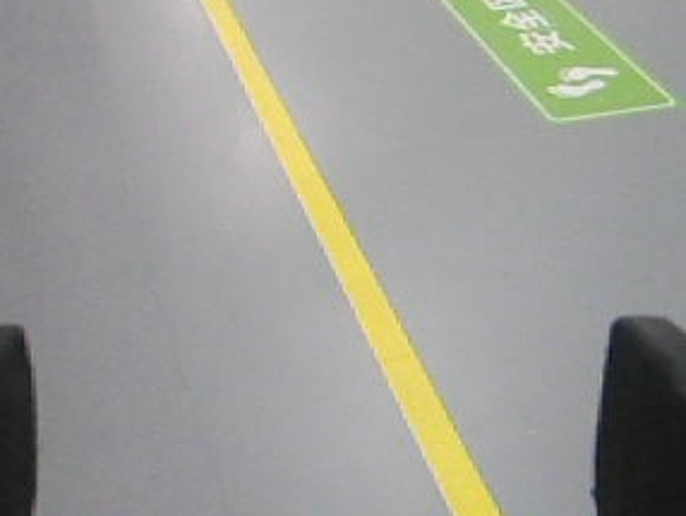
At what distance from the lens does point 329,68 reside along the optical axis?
2.250m

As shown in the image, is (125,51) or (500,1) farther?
(500,1)

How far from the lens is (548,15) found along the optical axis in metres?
2.472

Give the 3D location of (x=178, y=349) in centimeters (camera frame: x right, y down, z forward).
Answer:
(-21.8, 12.0, 160.3)

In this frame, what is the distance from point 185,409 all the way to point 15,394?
4.668 feet

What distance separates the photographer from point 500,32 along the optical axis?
94.47 inches

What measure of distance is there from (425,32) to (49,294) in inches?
41.24

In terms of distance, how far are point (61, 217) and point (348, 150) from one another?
1.625ft

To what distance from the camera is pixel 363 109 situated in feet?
6.992

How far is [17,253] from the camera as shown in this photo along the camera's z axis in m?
1.762

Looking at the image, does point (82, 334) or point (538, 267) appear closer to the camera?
point (82, 334)

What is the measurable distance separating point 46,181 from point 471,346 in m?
0.752

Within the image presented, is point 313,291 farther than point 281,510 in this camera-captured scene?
Yes

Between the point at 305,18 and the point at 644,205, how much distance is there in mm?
868

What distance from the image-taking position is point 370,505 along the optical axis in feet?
4.598

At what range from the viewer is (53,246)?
1.774 meters

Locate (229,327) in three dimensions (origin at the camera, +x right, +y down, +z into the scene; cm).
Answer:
(-15.4, 9.3, 163.7)

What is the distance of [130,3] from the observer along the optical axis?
96.99 inches

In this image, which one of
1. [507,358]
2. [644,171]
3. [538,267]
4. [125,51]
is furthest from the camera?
[125,51]

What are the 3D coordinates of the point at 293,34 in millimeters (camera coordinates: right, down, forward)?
(-98, -450, 2364)

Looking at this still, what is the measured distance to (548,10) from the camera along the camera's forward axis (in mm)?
2495

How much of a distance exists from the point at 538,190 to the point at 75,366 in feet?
2.610

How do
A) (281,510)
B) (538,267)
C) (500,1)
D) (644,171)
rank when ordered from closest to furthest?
(281,510) < (538,267) < (644,171) < (500,1)
